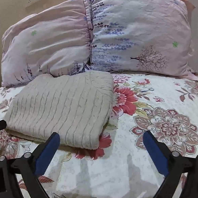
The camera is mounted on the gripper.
Input: For this image, is the camera closer to the spot at pixel [43, 40] or not, when compared with the floral-sheeted bed at pixel [161, 98]?
Output: nope
Input: Which has the larger distance to the camera, the spot at pixel [97, 124] or the spot at pixel [120, 76]?
Output: the spot at pixel [120, 76]
Input: Can you estimate how far the floral-sheeted bed at pixel [161, 98] is from the spot at pixel [43, 40] (cm)? No need to be exact. Write numbers in words.
Output: forty-three centimetres
Input: distance from camera to the folded beige knit at pixel [61, 108] (cm)? No need to be exact. Write numbers in words.
Output: eighteen centimetres
Input: the spot at pixel [56, 167] further from lens than the spot at pixel [121, 112]
Output: nope
Input: How far apart, point to point, are the spot at pixel [120, 76] and the folded beige knit at pixel [61, 108] (cm)? No need to be exact. Write numbers in words.
Output: twenty-four centimetres
Input: What's the length of the vector from the spot at pixel [97, 124] to the spot at pixel [151, 104] (cm)? No need to be exact. Write numbers in words.
Output: fifteen centimetres
